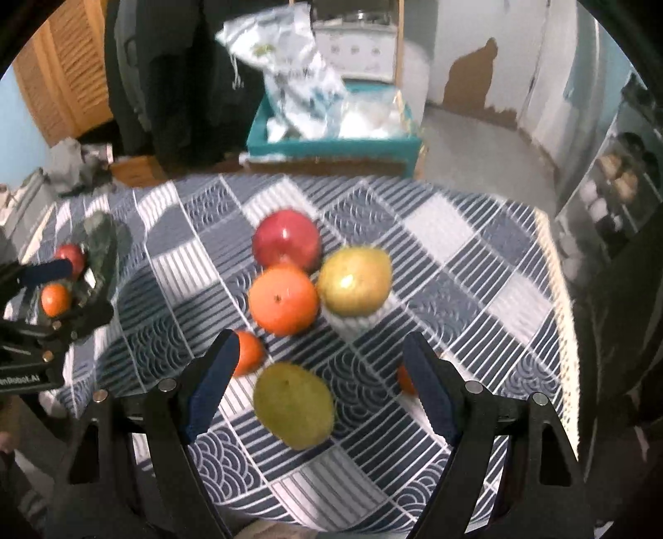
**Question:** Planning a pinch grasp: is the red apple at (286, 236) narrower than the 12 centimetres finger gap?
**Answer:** yes

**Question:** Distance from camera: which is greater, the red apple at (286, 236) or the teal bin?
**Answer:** the teal bin

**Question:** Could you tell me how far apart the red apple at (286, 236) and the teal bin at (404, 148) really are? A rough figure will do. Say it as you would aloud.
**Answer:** thirty-five centimetres

